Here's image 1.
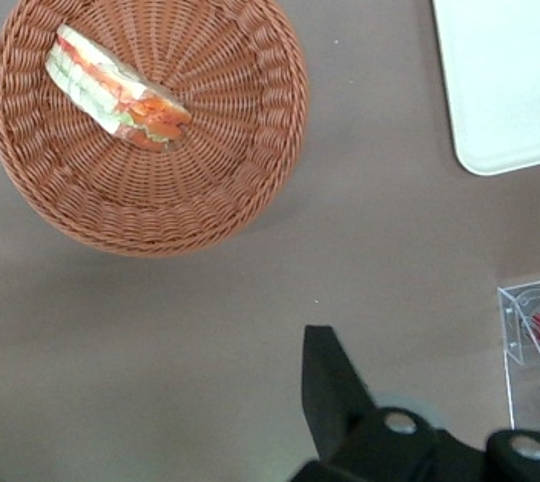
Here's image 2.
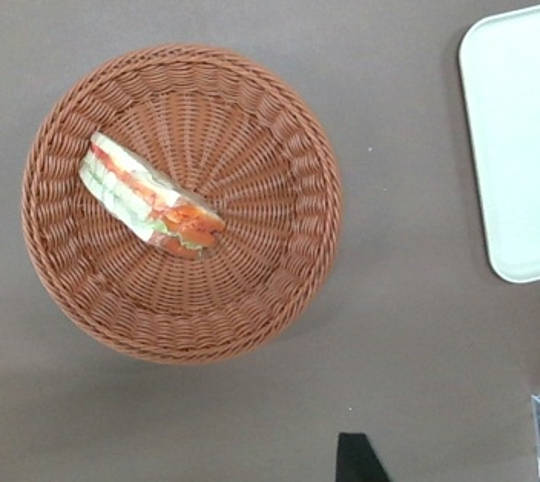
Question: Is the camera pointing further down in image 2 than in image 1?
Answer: No.

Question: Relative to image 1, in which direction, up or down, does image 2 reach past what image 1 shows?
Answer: Up.

